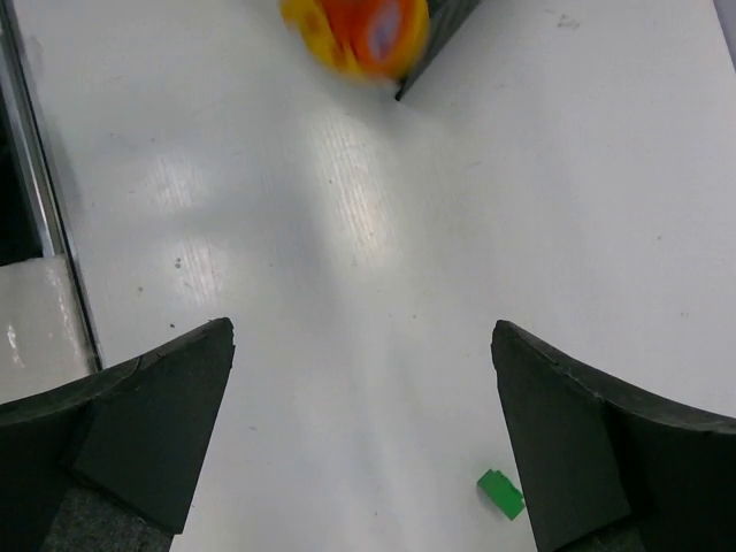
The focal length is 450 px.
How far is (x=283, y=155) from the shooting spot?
0.43 meters

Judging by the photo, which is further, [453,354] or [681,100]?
[681,100]

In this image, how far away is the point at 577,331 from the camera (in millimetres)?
446

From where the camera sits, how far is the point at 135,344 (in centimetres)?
40.2

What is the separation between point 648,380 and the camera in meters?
0.45

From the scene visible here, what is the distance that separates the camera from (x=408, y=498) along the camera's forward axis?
0.42m

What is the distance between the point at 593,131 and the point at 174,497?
49.1cm

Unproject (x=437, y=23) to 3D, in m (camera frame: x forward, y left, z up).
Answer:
(0.350, -0.047, 0.195)

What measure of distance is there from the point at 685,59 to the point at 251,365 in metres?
0.55

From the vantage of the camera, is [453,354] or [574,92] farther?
[574,92]

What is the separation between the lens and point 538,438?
106 millimetres

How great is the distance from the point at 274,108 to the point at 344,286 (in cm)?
18.3

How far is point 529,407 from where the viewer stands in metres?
0.11

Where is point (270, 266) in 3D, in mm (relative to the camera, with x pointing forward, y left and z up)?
(420, 99, 7)

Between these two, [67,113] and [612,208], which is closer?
[67,113]

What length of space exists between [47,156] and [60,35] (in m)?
0.12

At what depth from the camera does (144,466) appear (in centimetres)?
9.4

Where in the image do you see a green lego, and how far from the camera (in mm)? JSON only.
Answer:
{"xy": [500, 493], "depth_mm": 396}
